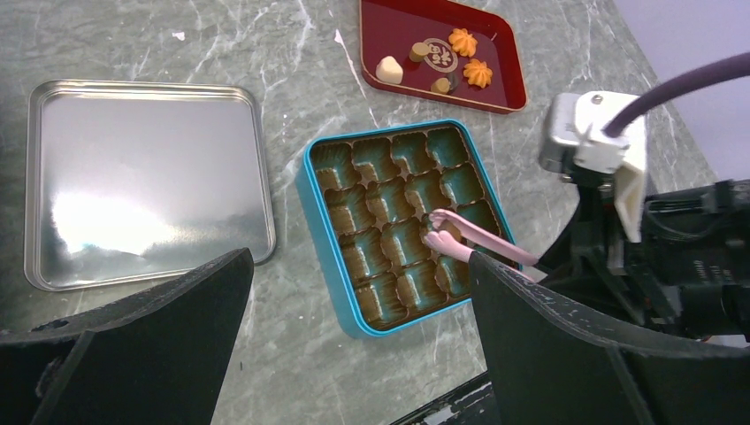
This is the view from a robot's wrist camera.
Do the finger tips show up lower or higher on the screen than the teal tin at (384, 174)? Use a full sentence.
The finger tips are lower in the photo.
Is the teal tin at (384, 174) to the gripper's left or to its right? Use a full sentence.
With respect to the fingers, the teal tin at (384, 174) is located on the right.
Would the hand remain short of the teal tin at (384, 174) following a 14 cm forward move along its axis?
yes
